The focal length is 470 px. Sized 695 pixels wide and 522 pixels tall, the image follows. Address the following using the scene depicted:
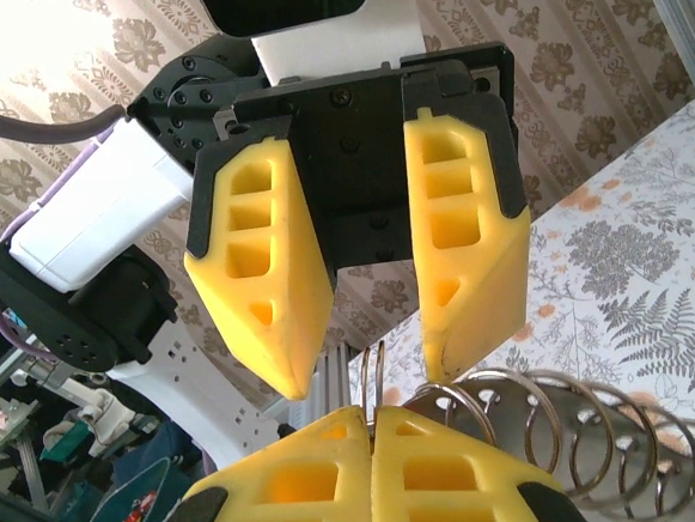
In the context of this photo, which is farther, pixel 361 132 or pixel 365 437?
pixel 361 132

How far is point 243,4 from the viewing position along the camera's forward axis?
0.387 feet

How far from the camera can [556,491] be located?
0.060 m

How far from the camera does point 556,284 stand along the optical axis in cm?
58.0

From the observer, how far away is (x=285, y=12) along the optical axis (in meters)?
0.121

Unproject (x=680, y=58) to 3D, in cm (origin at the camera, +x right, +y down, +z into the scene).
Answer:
(49.8, -30.4, 66.8)

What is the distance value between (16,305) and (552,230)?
627mm

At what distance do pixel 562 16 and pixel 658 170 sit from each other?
0.255 metres

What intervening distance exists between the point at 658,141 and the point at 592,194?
11.1cm

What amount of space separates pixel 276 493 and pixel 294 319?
0.040 m

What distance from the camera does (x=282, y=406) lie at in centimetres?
86.4

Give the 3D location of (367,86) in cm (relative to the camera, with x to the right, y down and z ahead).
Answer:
(0.6, -5.0, 13.4)

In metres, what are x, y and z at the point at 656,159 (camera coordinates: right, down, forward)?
(0.415, -0.136, 0.605)

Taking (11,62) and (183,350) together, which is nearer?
(183,350)

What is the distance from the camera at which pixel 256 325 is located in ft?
0.323

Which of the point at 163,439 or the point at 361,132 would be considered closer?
the point at 361,132

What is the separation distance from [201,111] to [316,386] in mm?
672

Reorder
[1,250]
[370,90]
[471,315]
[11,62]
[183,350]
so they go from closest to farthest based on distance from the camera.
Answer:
[471,315]
[370,90]
[1,250]
[183,350]
[11,62]

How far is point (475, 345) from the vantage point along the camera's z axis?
98 mm

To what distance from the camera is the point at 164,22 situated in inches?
24.60

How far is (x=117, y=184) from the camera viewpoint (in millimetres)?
282

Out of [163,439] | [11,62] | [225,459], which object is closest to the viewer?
[225,459]

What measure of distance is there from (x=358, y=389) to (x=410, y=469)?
681 millimetres
